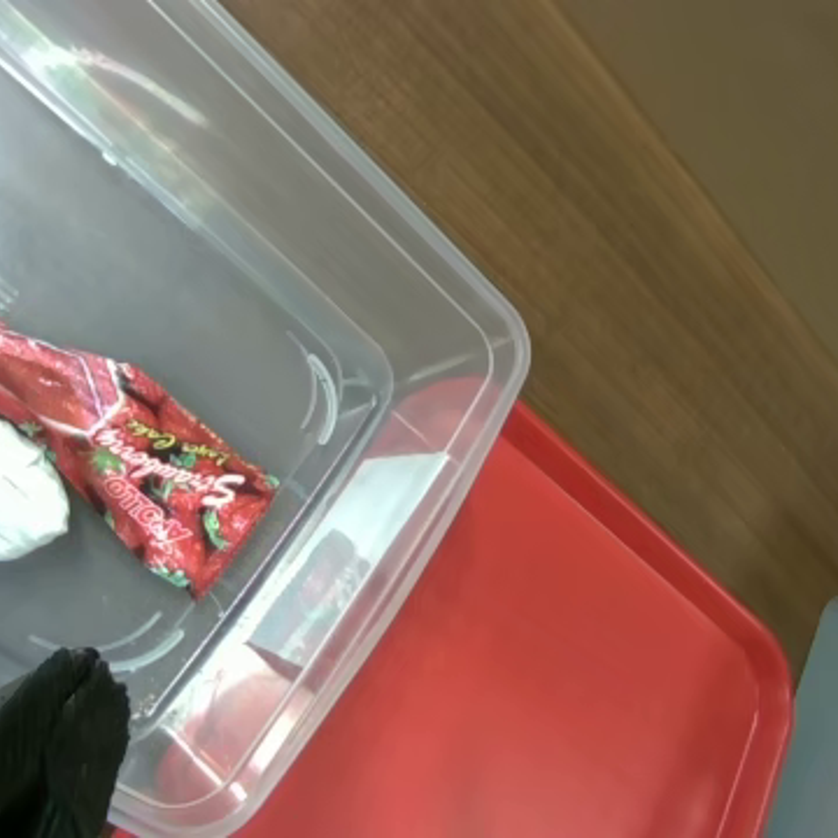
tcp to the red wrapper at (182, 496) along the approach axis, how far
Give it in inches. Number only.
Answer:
6.4
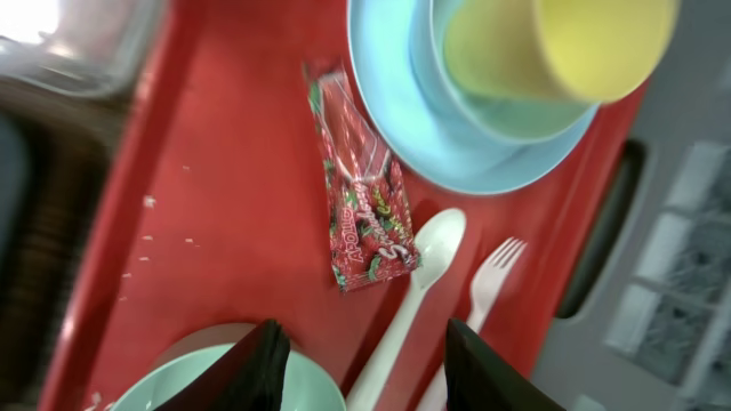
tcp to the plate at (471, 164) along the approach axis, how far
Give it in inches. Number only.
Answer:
6.3
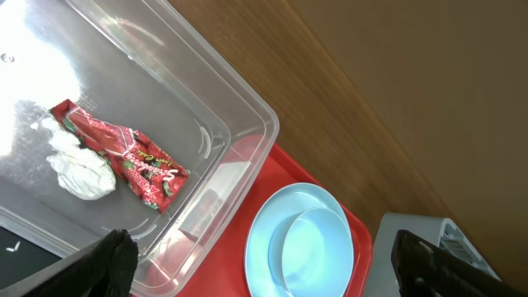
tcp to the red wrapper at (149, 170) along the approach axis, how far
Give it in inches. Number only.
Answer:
6.5
